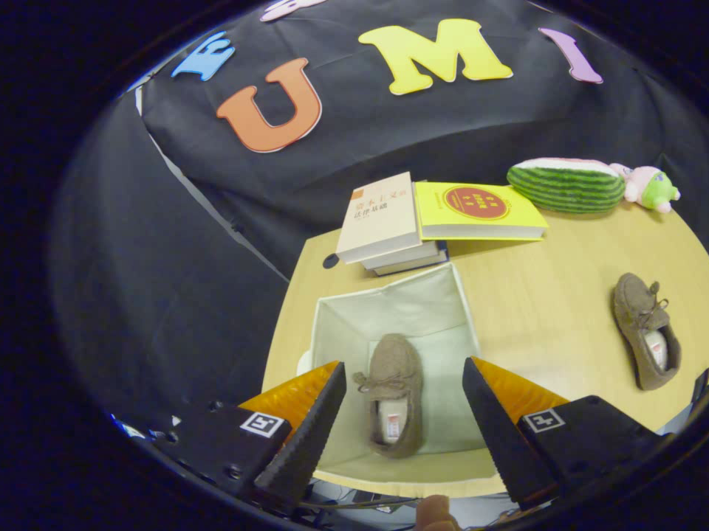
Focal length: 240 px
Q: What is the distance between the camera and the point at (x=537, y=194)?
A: The depth is 398 mm.
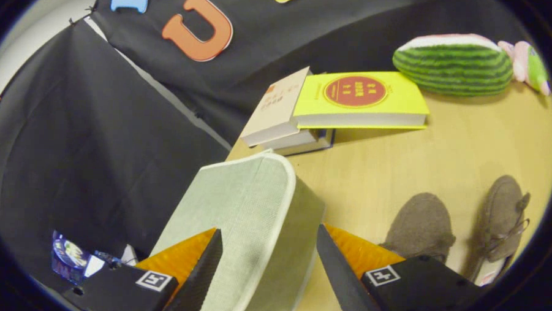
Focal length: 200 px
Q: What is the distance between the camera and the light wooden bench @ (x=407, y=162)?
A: The depth is 285 mm.
